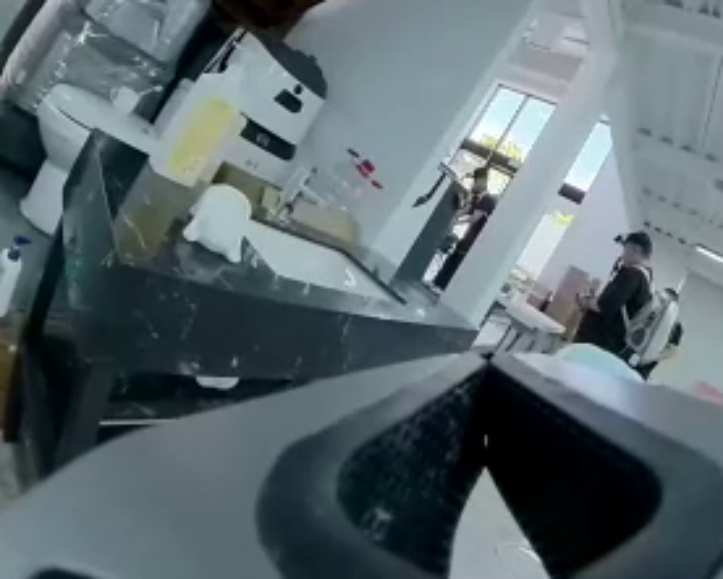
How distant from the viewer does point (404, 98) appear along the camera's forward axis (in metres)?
1.738

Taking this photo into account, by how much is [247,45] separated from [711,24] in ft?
8.213

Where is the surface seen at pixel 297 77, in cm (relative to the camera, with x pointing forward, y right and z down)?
(176.4, -35.5, -98.6)

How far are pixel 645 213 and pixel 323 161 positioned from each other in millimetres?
4039

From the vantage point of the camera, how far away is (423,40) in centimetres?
172.2

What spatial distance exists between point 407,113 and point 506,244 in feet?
3.264

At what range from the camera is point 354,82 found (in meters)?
1.931

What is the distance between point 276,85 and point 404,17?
2.663 feet

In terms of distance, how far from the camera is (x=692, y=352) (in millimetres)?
3786

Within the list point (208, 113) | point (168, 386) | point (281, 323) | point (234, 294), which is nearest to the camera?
point (234, 294)

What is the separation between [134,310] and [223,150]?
1.194m

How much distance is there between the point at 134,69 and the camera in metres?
1.418

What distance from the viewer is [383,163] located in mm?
1759

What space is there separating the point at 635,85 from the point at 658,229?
2232 millimetres

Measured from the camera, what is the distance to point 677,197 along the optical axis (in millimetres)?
3508

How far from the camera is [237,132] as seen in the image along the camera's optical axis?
1.481 m

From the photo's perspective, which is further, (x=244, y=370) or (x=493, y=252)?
(x=493, y=252)

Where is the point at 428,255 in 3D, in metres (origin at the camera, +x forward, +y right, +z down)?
(2.440, 0.403, -0.202)

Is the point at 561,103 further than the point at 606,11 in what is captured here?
Yes

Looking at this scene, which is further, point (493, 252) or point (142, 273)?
point (493, 252)

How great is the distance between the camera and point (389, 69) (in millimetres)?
1816

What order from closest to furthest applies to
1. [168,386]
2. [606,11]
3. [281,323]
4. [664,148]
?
[281,323]
[168,386]
[606,11]
[664,148]

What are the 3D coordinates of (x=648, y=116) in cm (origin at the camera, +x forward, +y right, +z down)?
(262.4, 249.6, -143.4)
